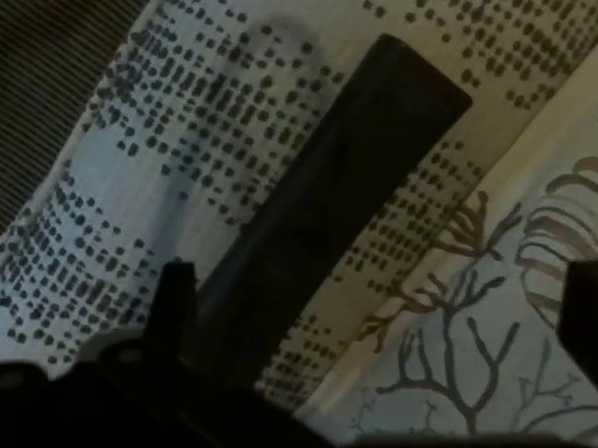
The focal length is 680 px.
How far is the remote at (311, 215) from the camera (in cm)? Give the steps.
Actual size ~ 4.8 cm
Edges: (275, 187), (350, 245)
Size in pixels = sqrt((350 - 275)**2 + (245 - 187)**2) = 95 px
Depth = focal length * actual size / size in pixels = 680 * 4.8 / 95 = 34.4 cm
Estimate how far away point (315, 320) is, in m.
0.367
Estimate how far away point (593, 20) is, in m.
0.333
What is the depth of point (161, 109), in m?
0.331
